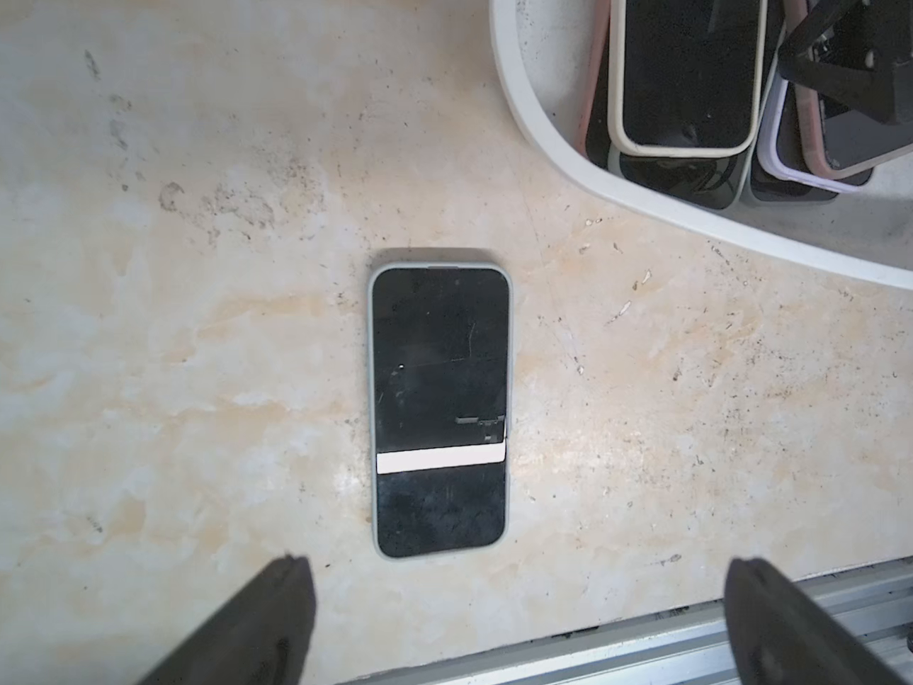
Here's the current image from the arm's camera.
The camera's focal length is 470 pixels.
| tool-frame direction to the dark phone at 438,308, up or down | down |
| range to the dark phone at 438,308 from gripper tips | 15.5 centimetres |
